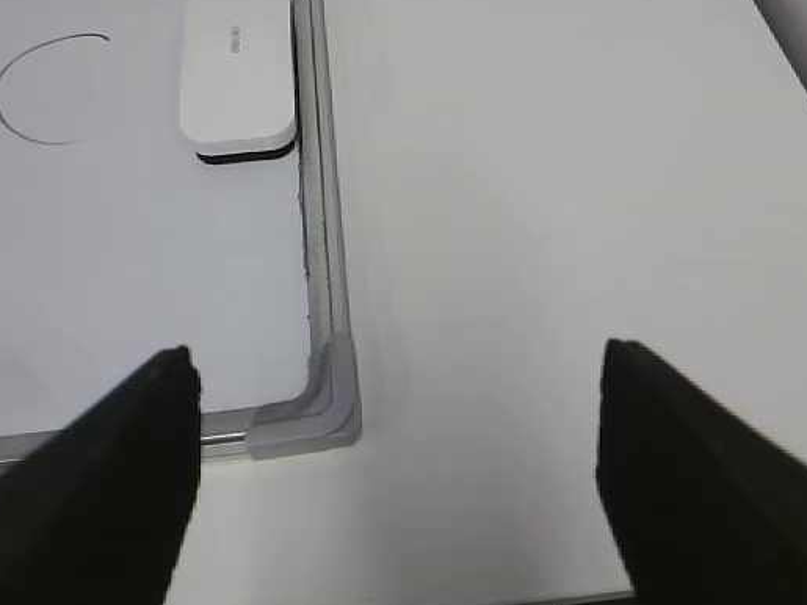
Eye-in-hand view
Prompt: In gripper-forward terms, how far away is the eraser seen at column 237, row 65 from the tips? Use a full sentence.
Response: The remaining forward travel before the fingers are even with the eraser seen at column 237, row 65 is 328 millimetres.

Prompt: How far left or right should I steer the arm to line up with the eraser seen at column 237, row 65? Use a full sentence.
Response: The sideways correction needed to align the end effector with the eraser seen at column 237, row 65 is 82 millimetres left.

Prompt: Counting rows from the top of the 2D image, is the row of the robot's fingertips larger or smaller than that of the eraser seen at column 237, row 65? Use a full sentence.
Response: The row number is larger for the robot's fingertips.

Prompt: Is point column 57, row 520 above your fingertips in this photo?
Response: No.

